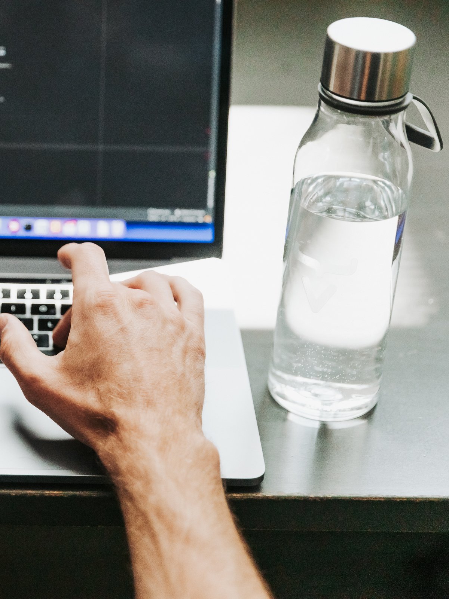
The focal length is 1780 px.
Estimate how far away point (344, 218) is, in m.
0.967
